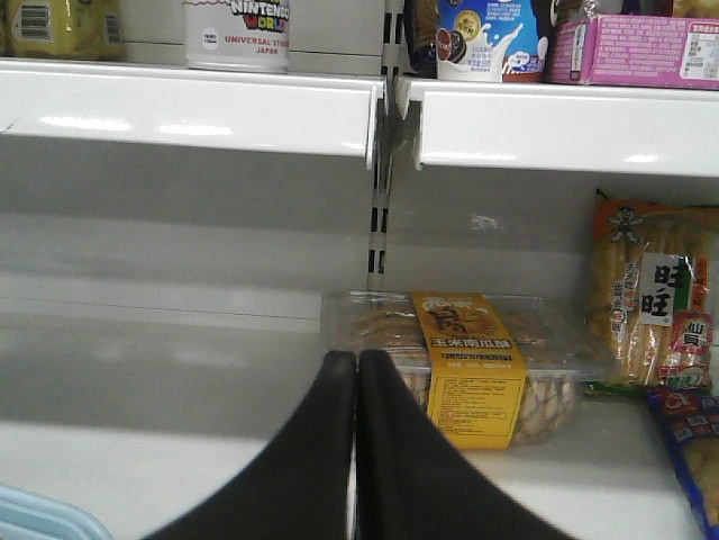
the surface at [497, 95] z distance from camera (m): 0.21
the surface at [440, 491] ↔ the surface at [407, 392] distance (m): 0.03
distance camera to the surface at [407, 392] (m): 0.10
